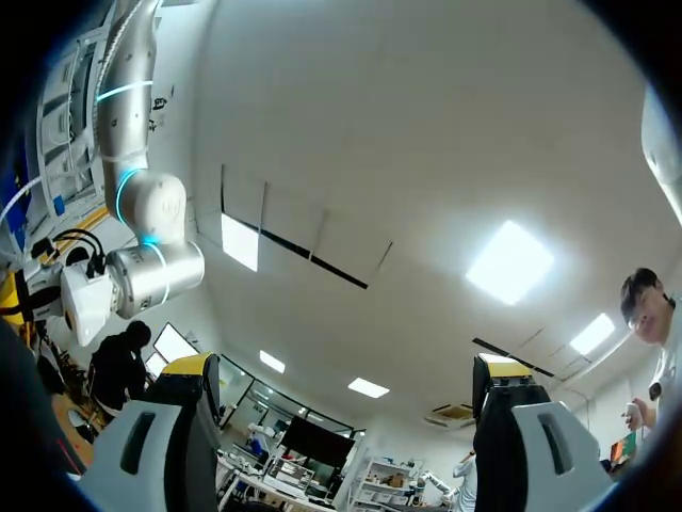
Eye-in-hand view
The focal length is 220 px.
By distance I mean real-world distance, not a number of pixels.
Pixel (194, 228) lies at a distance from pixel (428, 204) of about 2.91 m.
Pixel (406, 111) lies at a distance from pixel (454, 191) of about 0.61 m.
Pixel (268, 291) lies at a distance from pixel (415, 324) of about 1.82 m.
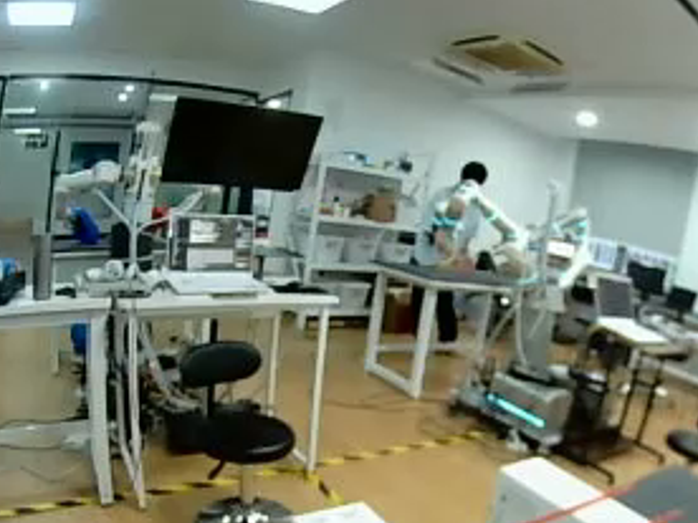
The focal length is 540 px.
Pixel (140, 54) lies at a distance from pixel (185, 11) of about 1.36 m.
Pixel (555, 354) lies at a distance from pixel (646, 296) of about 1.17 m.
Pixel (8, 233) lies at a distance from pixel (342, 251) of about 3.56 m.
